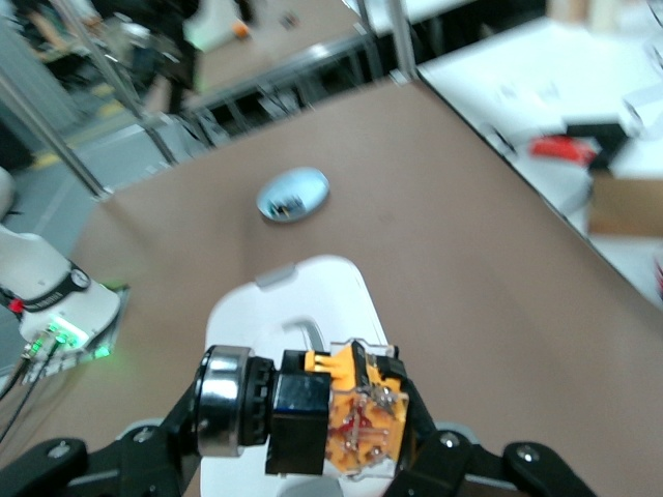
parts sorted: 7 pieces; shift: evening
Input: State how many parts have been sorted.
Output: 7 pieces
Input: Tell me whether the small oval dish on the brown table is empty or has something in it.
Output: Has something in it
Input: what is distance of the surface at x=621, y=138 to the camera
In centimetres, please. Roughly is fine.
Output: Depth: 80 cm.
Input: How long would a straight line from the surface at x=483, y=408 to the blue plate at pixel x=292, y=196 be? In centimetres, please. Roughly is fine.
Output: About 67 cm.
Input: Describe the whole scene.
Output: A black gripper holds a part with a translucent orange section over a brown table, with a white object beneath it and a small light blue dish farther away. A white robot arm with green lights stands at the left. Metal railings and another white work surface with a red item and a cardboard-coloured box are in the background.
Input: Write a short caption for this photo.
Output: A robot gripper holds an orange and black component above a brown worktable.
Input: What's the z-distance of the blue plate at pixel x=292, y=196 from the camera? In centimetres, please. Roughly is fine.
Output: About 102 cm.
